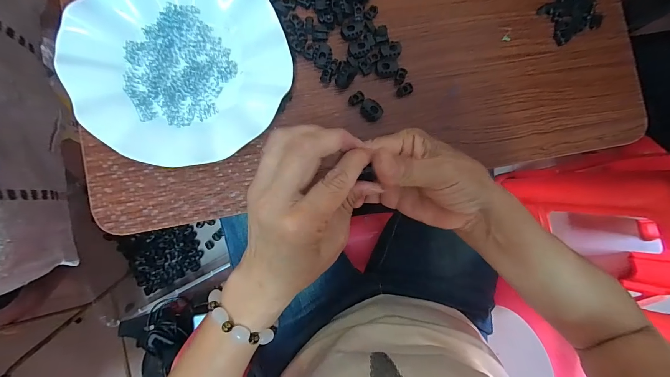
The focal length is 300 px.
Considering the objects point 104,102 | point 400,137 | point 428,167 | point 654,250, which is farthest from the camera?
point 654,250

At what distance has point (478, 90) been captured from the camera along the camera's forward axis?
321 millimetres

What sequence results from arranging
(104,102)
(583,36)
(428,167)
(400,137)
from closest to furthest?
(428,167) < (400,137) < (104,102) < (583,36)

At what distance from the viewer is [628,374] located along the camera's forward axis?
24.8cm

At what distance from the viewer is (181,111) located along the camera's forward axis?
0.916 feet

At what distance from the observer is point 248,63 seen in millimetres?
289

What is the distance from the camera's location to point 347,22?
0.304 metres

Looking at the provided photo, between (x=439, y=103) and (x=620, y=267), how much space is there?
0.999 meters

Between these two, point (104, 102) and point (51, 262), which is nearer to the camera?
point (104, 102)

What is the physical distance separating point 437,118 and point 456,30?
3.92 inches

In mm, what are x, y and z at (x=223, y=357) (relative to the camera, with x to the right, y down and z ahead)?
(-86, 129, 233)

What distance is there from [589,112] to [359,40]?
0.255 meters

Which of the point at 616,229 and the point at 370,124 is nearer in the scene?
the point at 370,124

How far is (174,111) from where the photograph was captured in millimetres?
278

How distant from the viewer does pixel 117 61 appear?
0.889 ft

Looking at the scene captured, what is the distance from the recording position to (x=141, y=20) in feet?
0.904

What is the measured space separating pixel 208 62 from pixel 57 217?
0.294m

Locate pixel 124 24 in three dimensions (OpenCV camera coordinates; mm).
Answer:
(-188, -146, 272)

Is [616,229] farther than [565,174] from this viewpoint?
Yes

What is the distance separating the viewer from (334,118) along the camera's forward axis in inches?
12.08

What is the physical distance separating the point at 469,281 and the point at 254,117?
14.03 inches

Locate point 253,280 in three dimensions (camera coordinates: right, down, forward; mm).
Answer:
(-59, 67, 221)

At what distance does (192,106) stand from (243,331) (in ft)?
0.659
